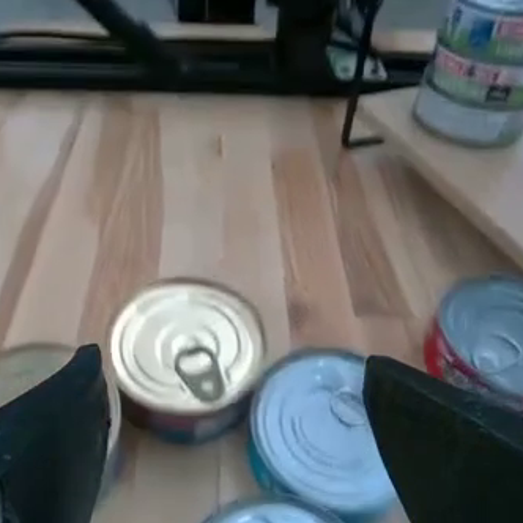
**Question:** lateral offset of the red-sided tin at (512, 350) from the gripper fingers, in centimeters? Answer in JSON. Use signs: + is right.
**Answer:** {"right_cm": 16.4}

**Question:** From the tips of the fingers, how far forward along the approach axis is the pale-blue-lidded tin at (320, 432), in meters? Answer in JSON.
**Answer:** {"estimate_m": 0.110}

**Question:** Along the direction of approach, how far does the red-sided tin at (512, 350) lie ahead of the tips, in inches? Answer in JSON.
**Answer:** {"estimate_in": 6.1}

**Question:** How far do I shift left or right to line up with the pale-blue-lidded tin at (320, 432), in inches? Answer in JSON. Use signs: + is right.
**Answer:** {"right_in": 2.0}

